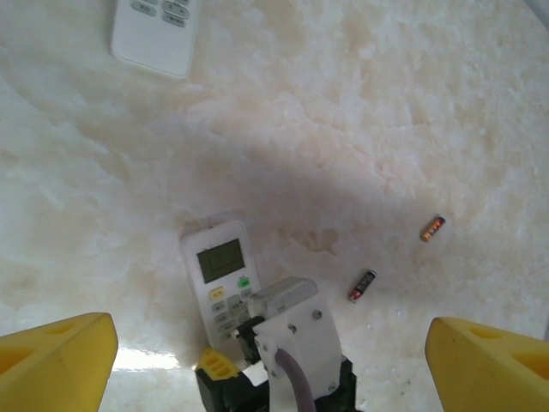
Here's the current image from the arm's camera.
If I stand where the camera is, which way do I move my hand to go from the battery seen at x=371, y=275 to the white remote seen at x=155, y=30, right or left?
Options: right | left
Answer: left
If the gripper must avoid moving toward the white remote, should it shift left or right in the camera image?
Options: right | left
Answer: right
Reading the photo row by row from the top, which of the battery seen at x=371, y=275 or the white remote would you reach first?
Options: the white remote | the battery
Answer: the white remote
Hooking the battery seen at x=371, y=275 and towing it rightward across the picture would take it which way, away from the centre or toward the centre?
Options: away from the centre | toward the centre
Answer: away from the centre
